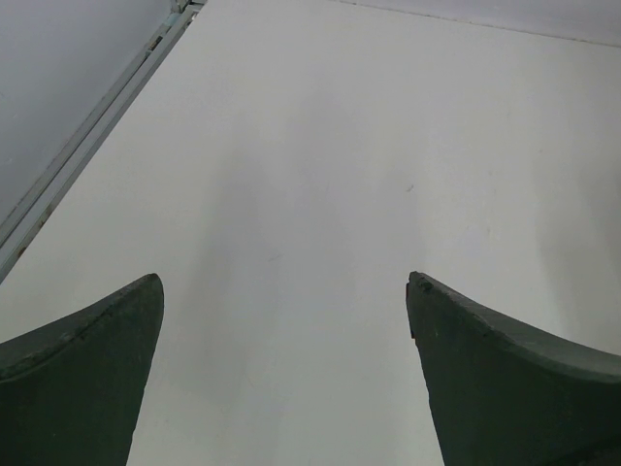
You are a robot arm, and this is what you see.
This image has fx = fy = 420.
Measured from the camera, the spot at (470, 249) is 29.1 cm away.
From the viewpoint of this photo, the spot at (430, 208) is 30.9 cm away.
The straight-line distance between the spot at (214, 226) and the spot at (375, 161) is 13.6 cm.
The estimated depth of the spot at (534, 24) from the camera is 45.3 cm.
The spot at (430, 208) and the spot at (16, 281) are 28.3 cm apart.
